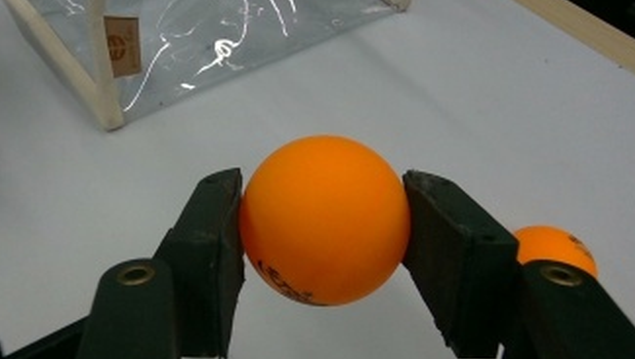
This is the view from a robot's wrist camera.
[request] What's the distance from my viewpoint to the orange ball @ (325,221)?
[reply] 0.073 m
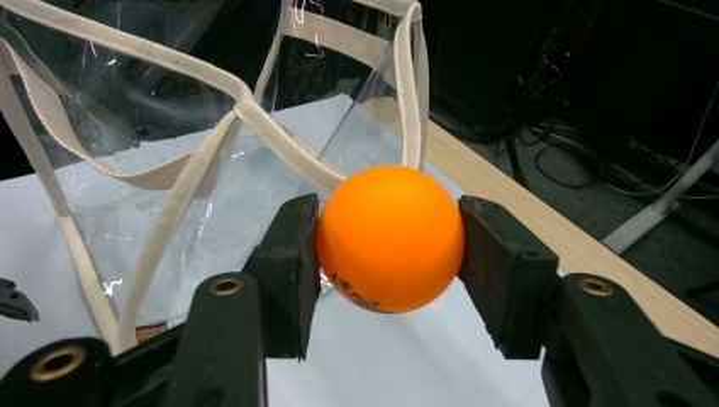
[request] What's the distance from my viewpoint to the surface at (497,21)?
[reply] 1.366 m
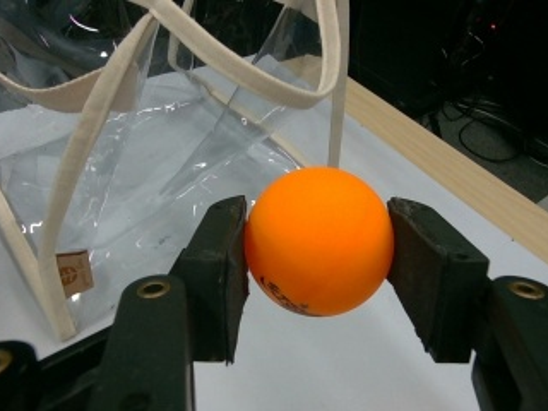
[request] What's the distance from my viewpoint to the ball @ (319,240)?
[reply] 0.072 m
